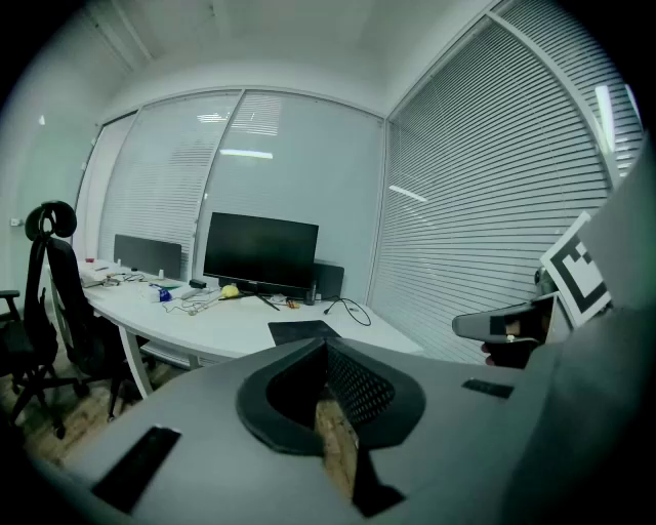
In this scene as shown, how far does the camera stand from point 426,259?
2.206 feet

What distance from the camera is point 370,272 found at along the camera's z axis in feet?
3.574

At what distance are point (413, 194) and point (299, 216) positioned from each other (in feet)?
2.351

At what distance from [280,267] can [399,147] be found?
3.886ft

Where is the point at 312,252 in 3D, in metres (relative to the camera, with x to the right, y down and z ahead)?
(-0.075, -0.059, 0.806)

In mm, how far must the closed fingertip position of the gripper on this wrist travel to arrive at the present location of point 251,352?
408

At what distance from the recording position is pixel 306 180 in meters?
0.969

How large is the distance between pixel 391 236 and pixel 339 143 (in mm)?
806

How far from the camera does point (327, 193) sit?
100.2 cm

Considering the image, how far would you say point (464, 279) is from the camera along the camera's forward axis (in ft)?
1.558

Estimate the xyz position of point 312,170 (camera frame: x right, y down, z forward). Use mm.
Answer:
(-98, -647, 971)

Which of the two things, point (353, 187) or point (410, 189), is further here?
point (353, 187)

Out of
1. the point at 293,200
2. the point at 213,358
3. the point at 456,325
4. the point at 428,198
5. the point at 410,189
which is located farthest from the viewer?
the point at 293,200

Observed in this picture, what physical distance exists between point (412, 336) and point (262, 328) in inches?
27.36

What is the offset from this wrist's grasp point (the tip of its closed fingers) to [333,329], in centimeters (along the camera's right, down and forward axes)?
(2.3, 22.4, 51.1)

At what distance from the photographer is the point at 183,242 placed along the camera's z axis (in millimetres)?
812

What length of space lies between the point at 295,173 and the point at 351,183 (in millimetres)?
396

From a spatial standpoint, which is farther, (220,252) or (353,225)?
(353,225)

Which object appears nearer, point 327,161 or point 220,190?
point 220,190

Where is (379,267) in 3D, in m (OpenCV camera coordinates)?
(0.378, 0.022, 1.057)

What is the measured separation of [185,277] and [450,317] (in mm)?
1489

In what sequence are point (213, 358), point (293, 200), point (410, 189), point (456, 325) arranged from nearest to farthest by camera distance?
point (456, 325) → point (213, 358) → point (410, 189) → point (293, 200)

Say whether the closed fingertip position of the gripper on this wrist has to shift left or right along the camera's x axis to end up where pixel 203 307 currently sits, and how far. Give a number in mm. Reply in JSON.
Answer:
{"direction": "left", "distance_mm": 547}

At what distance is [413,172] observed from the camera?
0.788m

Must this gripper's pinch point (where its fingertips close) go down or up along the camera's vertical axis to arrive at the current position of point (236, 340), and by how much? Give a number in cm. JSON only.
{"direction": "down", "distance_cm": 18.9}

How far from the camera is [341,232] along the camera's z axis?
3.413 feet

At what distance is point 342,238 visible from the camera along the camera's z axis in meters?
1.044
